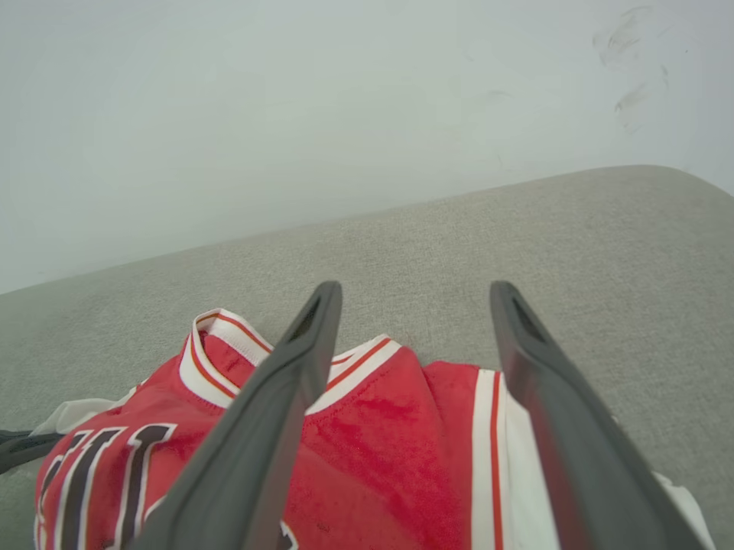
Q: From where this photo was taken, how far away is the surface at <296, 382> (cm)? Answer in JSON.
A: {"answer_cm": 7.9}
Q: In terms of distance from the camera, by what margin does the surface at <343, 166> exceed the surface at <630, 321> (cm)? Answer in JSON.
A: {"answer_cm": 38.4}
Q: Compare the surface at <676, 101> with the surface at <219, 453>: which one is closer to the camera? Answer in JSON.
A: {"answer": "surface at <219, 453>"}
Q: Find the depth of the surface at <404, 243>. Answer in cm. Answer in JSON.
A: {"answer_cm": 38.0}
